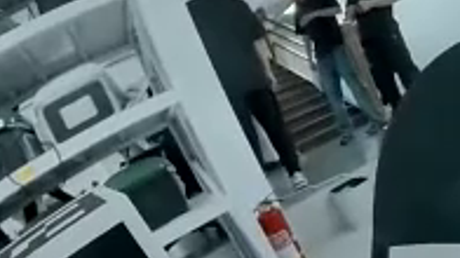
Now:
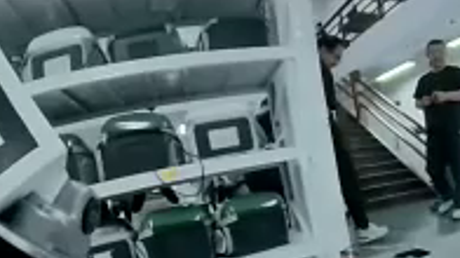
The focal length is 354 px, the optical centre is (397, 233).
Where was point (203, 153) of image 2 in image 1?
[59, 137]
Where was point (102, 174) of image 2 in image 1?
out of view
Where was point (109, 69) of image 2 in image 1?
out of view
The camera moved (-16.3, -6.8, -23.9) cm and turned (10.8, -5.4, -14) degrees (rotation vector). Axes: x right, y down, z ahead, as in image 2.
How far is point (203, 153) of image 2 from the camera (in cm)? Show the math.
Same point in image 1: (59, 137)
Lens distortion: too large to triangulate
Depth ≈ 130.7 cm
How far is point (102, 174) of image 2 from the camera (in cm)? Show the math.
Same point in image 1: out of view, so can't triangulate
Depth ≈ 111.4 cm
